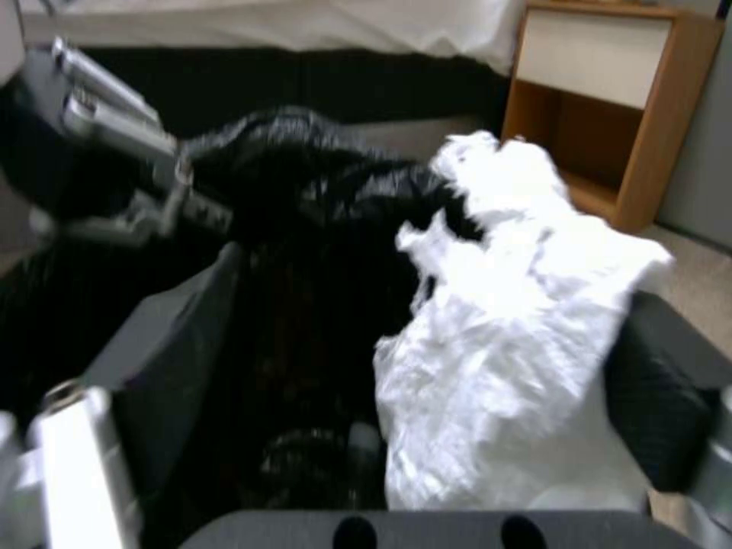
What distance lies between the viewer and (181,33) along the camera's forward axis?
63.0 centimetres

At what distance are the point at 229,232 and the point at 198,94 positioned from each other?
0.61 meters

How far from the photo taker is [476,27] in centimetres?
96.8

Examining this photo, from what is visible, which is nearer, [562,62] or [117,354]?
[117,354]

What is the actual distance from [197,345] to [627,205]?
1.14 metres

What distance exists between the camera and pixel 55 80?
0.13 meters

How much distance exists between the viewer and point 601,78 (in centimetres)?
90.9

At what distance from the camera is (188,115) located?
27.94 inches

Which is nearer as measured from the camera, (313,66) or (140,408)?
(140,408)

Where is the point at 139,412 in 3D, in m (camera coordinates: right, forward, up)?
(-0.046, 0.075, -0.020)

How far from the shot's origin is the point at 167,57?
65.5 cm

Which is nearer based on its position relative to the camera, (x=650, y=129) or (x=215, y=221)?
(x=215, y=221)

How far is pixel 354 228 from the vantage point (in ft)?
0.62

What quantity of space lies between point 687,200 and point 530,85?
51.9cm

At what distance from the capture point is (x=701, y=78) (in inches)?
38.06

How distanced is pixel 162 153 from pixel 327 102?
0.75 m

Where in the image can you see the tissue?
[518,321]

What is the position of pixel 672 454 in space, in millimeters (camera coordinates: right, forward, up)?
(63, 75, -27)
